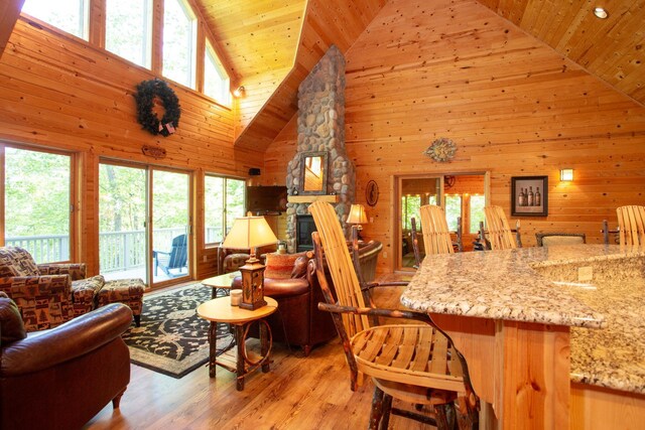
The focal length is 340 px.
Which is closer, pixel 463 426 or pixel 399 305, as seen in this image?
pixel 463 426

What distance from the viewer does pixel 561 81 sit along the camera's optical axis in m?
5.65

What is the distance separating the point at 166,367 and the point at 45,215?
9.52 feet

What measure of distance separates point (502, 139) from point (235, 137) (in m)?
5.14

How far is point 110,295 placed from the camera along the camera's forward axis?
3500 mm

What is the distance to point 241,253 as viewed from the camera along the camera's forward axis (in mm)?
6168

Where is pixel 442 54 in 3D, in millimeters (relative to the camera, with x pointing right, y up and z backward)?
(2276, 3029, -6363)

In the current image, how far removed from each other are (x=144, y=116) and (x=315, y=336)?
4.17 m

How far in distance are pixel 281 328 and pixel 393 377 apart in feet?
6.80

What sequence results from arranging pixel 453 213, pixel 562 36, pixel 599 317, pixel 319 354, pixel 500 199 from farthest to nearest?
pixel 453 213
pixel 500 199
pixel 562 36
pixel 319 354
pixel 599 317

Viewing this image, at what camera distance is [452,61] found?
630 cm

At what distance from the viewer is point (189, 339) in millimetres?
3277

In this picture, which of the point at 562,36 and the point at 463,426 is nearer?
the point at 463,426

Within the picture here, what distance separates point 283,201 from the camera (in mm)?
7434

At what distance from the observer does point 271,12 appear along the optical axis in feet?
19.5

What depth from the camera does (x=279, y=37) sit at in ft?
20.6

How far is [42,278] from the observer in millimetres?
3096

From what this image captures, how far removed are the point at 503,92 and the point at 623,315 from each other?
606cm

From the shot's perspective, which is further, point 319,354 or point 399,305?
point 399,305

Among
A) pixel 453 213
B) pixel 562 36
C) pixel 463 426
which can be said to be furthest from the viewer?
pixel 453 213

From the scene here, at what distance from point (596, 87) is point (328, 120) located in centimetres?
449

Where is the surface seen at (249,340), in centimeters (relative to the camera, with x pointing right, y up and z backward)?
(-73, -126, -336)

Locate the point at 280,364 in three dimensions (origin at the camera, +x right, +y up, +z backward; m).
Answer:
(-0.35, -1.25, -2.81)
